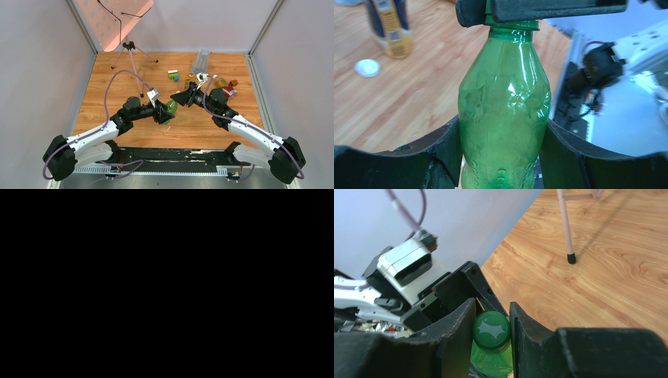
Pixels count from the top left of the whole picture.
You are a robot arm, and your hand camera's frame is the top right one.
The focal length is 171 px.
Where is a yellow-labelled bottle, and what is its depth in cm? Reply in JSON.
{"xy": [391, 29], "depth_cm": 26.1}
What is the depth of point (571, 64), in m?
0.534
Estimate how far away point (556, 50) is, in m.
0.551
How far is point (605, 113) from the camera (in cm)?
49.9
